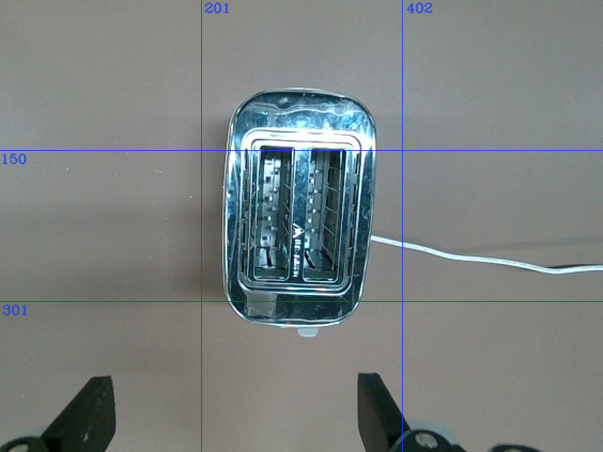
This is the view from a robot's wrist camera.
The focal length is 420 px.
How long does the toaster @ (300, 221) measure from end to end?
24.5 cm
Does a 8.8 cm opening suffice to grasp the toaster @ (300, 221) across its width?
no
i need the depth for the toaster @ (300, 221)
42.6 cm
